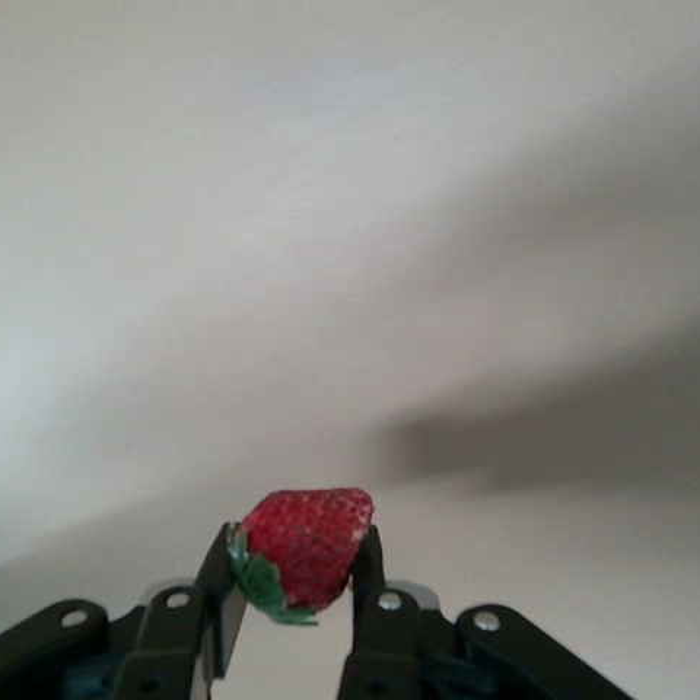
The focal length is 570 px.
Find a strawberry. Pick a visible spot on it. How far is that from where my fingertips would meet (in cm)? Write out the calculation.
Where the fingertips would meet: at (301, 557), depth ≈ 16.4 cm
Strawberry: at (295, 546), depth ≈ 13.0 cm
Forward = object depth - fingertip depth = 13.0 - 16.4 = -3.4 cm
Right of the fingertips ≈ 0.1 cm
Down from the fingertips ≈ -1.5 cm
Distance = sqrt(forward^2 + right^2 + down^2) = sqrt((-3.4)^2 + 0.1^2 + (-1.5)^2) = 3.7 cm
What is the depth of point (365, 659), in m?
0.094
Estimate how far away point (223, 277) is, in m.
0.208
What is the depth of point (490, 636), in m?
0.104
